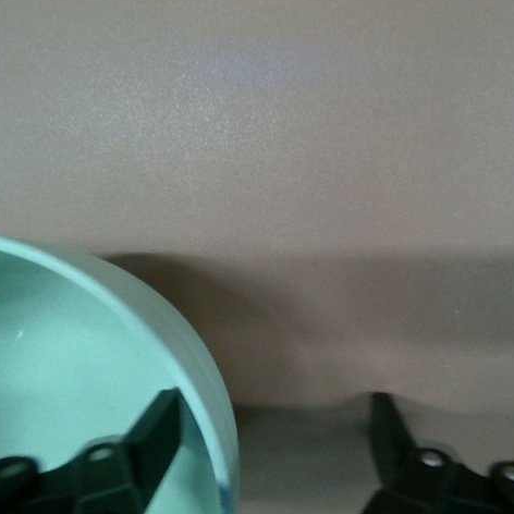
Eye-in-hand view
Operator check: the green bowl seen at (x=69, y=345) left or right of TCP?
left
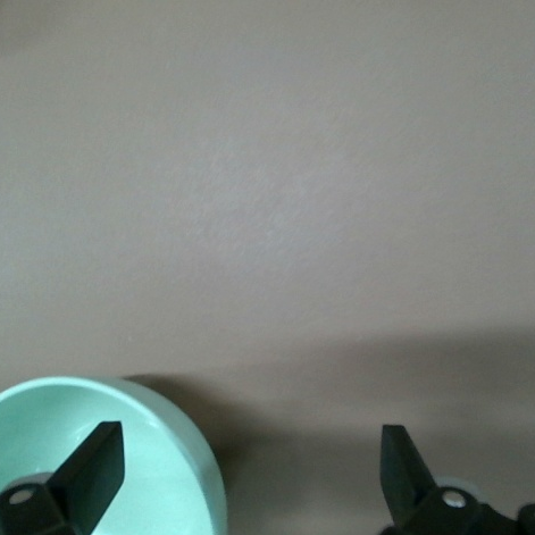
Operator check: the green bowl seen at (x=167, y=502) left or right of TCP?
left
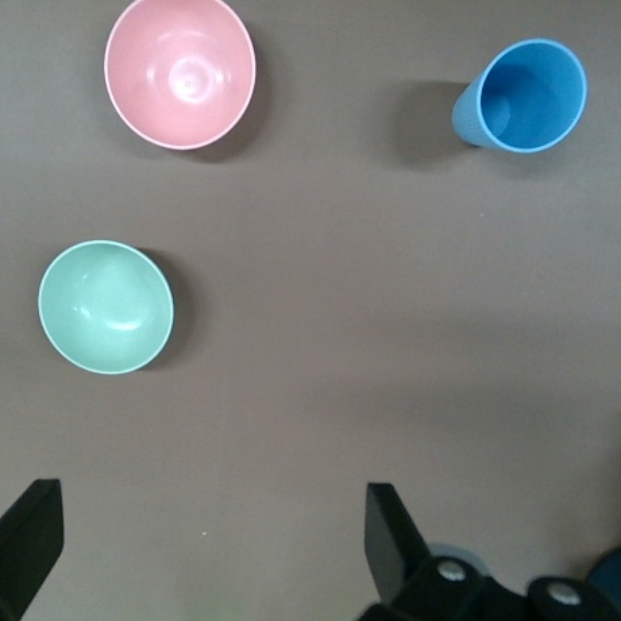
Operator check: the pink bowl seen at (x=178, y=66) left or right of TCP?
left
